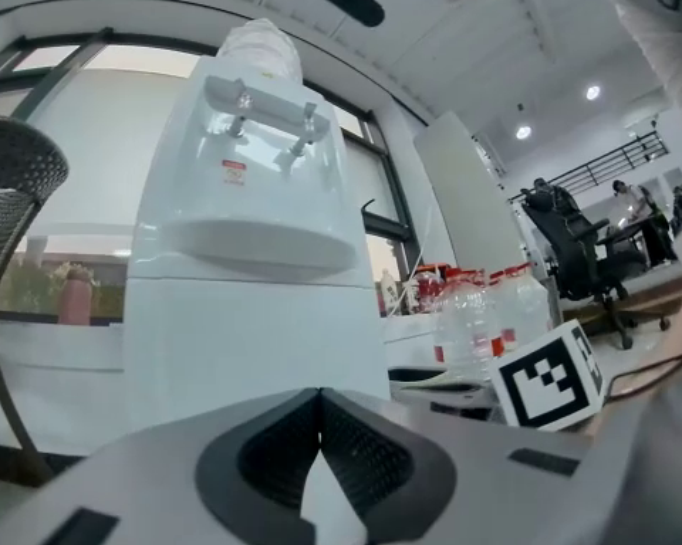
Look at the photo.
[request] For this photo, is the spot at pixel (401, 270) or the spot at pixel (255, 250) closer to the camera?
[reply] spot at pixel (255, 250)
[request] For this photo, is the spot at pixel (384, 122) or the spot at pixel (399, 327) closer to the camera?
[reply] spot at pixel (399, 327)
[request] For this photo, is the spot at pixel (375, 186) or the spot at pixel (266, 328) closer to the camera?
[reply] spot at pixel (266, 328)
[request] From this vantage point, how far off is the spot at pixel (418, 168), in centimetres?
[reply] 165
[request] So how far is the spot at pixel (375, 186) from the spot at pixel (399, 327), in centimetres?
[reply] 124
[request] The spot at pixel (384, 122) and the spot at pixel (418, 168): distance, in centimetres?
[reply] 77
